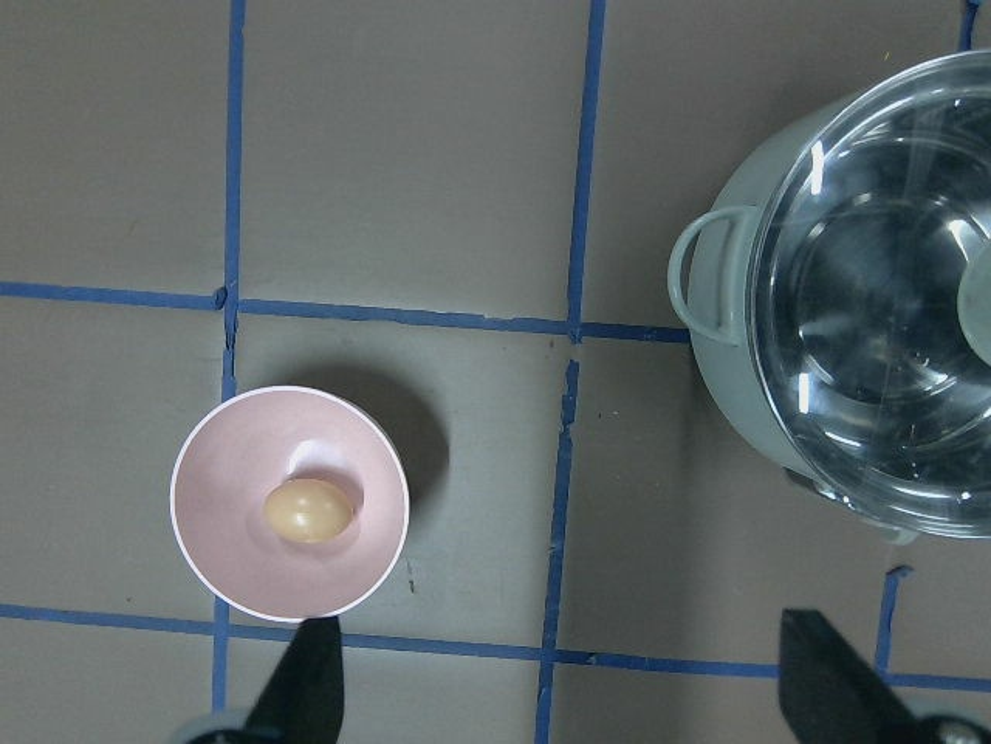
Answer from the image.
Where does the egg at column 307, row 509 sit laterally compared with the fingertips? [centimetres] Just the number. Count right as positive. -14.2
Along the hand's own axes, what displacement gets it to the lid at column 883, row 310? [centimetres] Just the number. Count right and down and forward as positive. 22.5, -6.4, 29.9
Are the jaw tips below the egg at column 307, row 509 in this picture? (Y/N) Y
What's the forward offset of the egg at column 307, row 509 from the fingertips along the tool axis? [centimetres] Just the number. 31.0
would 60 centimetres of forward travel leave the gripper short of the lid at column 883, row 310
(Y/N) N
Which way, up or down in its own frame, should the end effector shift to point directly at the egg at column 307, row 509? down
